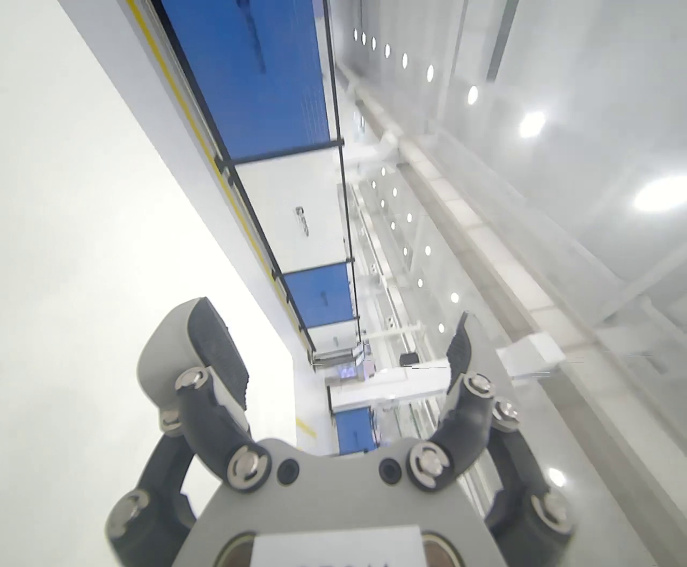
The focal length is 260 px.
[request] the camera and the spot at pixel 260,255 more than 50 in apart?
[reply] yes
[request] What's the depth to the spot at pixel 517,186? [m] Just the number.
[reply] 4.223
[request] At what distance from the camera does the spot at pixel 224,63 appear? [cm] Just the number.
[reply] 158.1
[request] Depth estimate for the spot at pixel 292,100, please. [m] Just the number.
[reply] 1.763
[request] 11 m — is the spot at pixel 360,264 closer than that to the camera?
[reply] yes
